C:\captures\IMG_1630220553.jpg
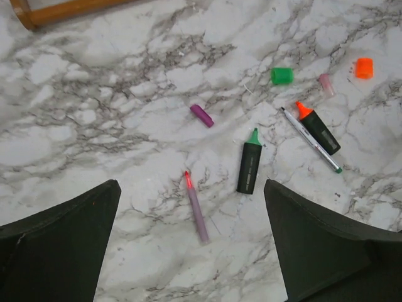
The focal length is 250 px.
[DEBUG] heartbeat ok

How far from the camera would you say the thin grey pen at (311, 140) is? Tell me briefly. Close to 381 mm.
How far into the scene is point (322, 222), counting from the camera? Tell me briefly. About 84 mm.
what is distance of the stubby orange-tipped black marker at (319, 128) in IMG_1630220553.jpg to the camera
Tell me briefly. Roughly 379 mm from the viewpoint.
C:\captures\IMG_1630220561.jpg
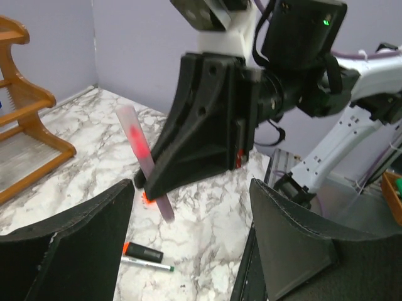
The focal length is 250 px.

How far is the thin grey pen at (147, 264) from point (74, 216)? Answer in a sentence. It's about 442 mm.
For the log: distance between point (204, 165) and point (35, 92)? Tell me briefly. About 551 mm apart.
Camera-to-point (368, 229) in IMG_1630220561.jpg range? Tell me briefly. Estimated at 687 mm.
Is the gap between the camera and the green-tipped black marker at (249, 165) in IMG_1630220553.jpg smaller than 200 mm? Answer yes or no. No.
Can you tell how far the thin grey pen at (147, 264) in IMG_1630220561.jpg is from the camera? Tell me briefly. Somewhere near 481 mm.
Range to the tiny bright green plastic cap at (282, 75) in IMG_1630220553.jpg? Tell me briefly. 389 mm or so.
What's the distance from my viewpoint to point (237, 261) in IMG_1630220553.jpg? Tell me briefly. 347 mm or so.
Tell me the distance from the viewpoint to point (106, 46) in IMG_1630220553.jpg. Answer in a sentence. It's about 380 mm away.
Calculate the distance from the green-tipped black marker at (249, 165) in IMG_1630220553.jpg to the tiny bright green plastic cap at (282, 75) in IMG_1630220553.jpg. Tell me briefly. About 155 mm, straight-line.
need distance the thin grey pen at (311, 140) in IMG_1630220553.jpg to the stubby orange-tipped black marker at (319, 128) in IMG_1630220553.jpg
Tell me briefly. Approximately 22 mm.
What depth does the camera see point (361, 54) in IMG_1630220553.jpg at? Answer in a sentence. That's 428 mm.
